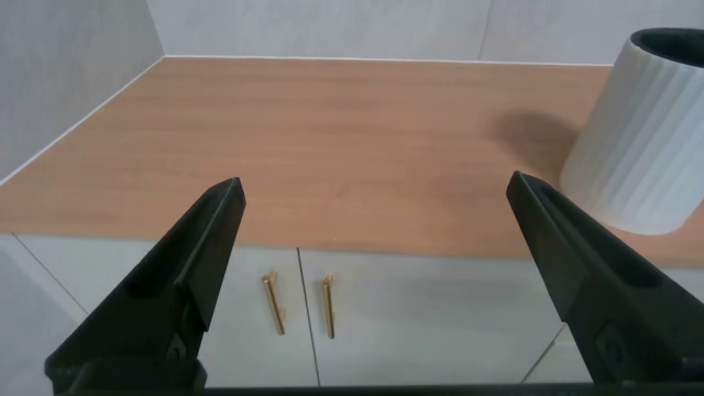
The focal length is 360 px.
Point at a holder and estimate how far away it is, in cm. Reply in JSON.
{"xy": [645, 131], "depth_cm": 36.6}
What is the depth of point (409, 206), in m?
0.463
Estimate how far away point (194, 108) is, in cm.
66.7
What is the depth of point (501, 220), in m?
0.444
